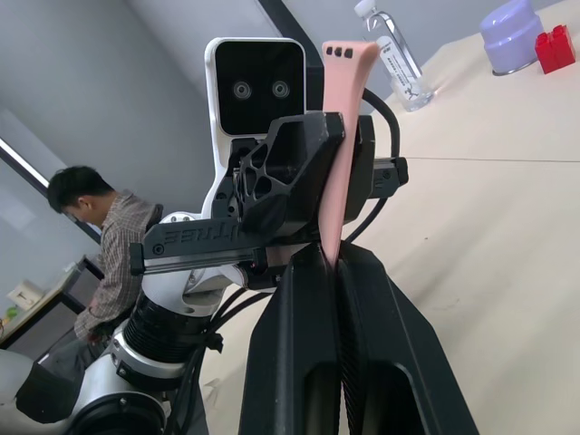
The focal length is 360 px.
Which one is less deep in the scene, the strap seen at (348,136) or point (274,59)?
strap seen at (348,136)
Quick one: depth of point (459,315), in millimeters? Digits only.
253
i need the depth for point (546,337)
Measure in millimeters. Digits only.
206
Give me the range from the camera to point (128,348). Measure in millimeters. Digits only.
263
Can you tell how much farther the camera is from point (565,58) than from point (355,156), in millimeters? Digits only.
323
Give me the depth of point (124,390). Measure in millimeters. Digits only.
262
